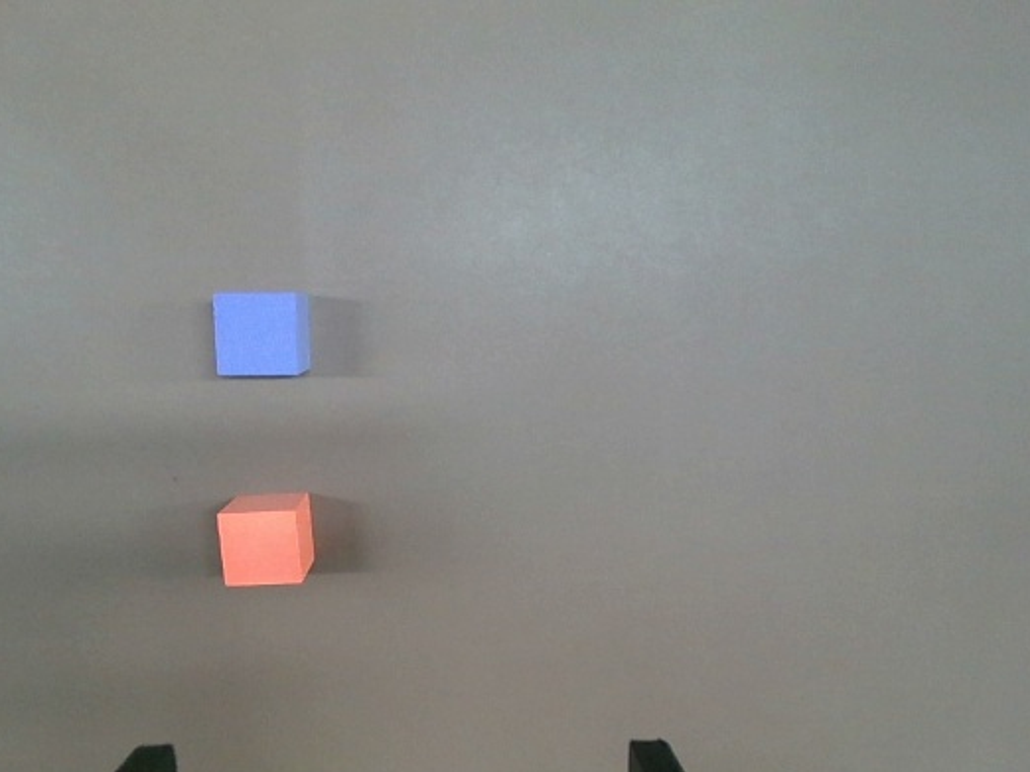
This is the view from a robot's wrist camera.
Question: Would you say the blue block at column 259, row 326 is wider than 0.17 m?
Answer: No

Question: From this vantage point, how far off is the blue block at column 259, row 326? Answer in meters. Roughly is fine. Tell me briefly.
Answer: Measured from the camera, the blue block at column 259, row 326 is 0.57 m away.

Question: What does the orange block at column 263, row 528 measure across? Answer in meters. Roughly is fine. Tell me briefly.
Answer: The physical width of the orange block at column 263, row 528 comes out to 0.07 m.

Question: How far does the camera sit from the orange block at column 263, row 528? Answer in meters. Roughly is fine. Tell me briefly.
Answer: In camera coordinates, the orange block at column 263, row 528 has a depth of 0.60 m.

